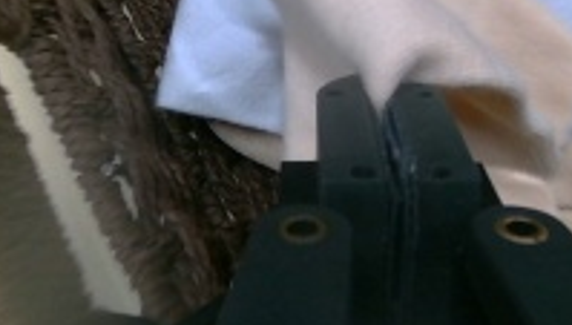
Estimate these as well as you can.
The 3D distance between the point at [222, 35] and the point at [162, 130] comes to 3.6cm.
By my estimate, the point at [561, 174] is 16.7cm from the camera.
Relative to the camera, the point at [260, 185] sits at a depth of 20.8cm.
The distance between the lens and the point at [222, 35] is 19.3cm.
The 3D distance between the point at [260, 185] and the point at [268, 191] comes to 0.4cm.
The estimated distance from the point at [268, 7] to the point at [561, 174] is 9.8cm.
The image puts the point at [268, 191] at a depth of 20.8cm.
